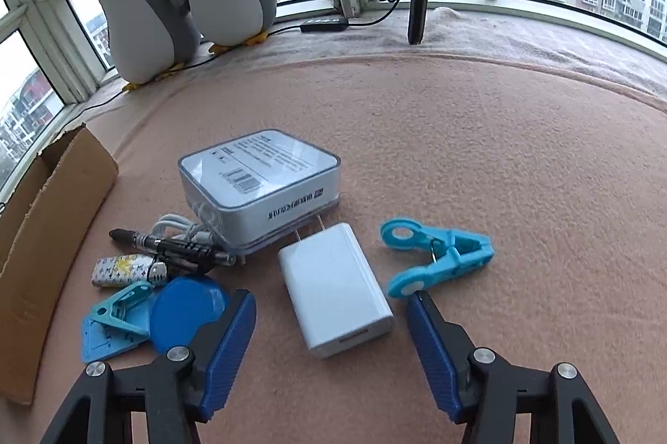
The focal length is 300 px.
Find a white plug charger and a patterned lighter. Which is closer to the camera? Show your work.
White plug charger: pixel (334, 293), depth ≈ 11.3 cm
Patterned lighter: pixel (124, 272), depth ≈ 16.0 cm
Comparison: 11.3 < 16.0
Answer: white plug charger
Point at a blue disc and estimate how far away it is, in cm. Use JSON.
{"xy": [188, 313], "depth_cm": 13.1}
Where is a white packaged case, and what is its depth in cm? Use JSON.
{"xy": [263, 186], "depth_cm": 12.9}
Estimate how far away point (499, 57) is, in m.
0.23
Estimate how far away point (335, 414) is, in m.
0.10
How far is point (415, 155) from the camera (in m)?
0.18
